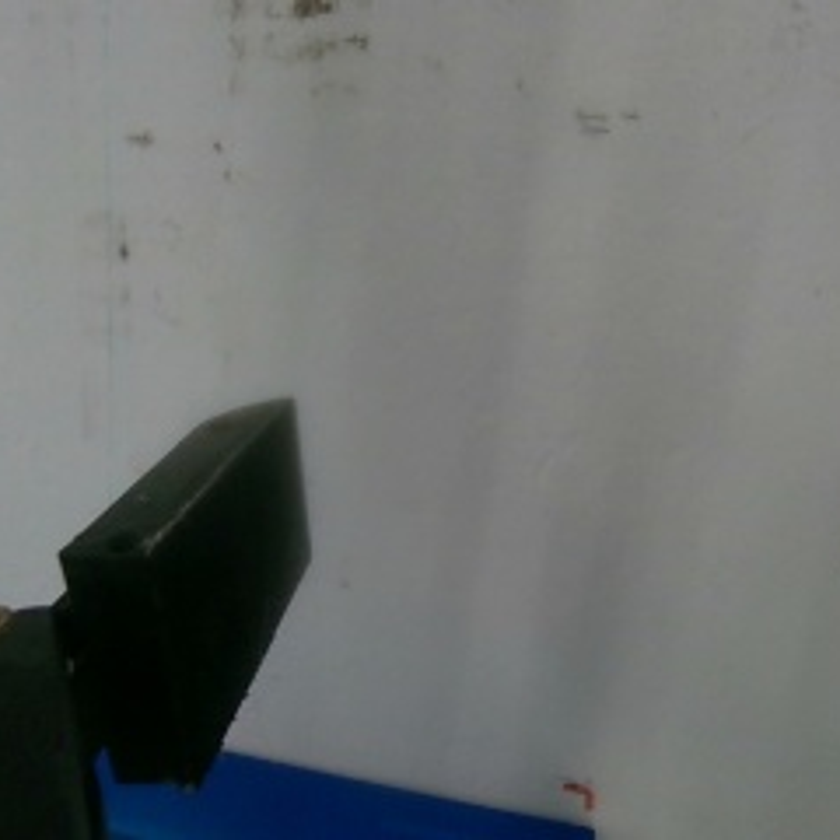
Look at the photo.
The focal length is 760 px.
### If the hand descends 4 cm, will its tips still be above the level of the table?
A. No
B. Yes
B

